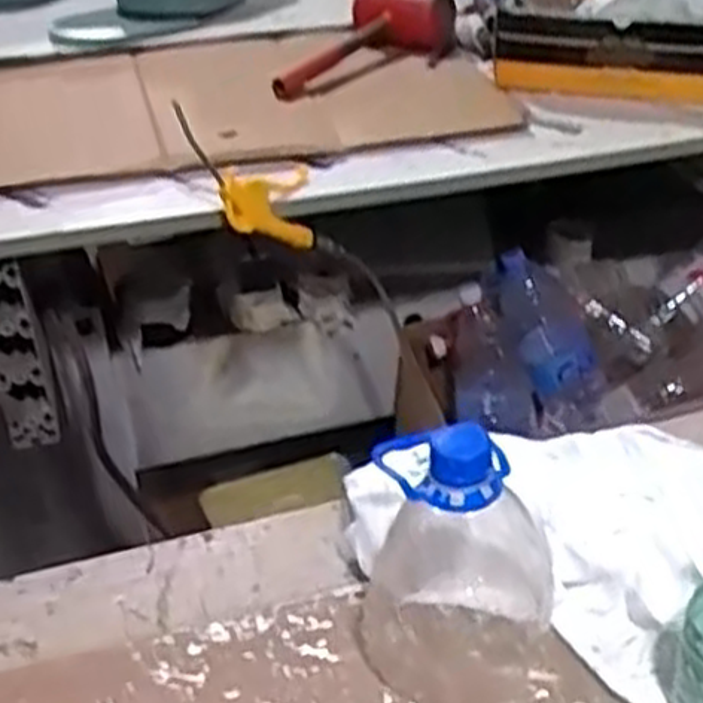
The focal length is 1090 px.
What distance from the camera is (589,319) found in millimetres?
1547

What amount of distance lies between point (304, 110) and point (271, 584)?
2.560 ft

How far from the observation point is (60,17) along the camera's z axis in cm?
167.3

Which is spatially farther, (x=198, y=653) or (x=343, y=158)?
(x=343, y=158)

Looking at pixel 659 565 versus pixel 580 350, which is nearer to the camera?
pixel 659 565

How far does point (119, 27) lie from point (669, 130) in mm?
811

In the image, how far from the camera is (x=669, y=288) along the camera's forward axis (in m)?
1.601

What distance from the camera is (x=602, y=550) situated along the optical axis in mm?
601

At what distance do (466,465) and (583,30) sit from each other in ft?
3.055

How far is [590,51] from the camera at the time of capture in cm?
129.8

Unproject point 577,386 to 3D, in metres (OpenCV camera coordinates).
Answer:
(0.332, 0.052, 1.583)

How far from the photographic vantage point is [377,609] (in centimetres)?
60.9

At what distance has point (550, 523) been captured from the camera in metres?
0.616

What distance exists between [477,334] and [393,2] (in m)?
0.492

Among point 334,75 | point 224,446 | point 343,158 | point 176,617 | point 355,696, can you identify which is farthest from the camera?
point 224,446

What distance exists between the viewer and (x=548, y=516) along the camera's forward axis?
62.1cm

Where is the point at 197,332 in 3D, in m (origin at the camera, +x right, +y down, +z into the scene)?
(-0.228, -0.026, 1.639)

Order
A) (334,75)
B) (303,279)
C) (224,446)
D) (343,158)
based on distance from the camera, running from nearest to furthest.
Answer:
(343,158) < (334,75) < (303,279) < (224,446)

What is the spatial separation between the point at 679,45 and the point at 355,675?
1004mm

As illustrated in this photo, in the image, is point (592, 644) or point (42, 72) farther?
point (42, 72)

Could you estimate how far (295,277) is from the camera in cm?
155.9

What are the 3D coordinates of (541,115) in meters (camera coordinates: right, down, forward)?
(0.231, -0.285, 1.333)

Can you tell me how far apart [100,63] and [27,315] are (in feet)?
1.711
